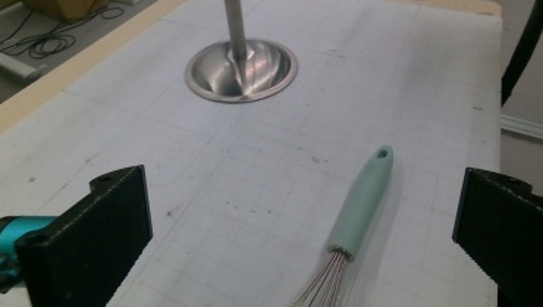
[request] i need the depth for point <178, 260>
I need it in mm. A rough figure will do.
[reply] 253mm
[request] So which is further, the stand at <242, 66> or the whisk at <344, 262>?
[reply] the stand
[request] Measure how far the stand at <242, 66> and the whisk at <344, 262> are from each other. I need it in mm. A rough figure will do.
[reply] 278mm
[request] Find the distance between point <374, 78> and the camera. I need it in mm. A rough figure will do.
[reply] 400mm
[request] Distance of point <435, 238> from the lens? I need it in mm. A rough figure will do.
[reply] 256mm
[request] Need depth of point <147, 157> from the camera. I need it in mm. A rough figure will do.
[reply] 328mm
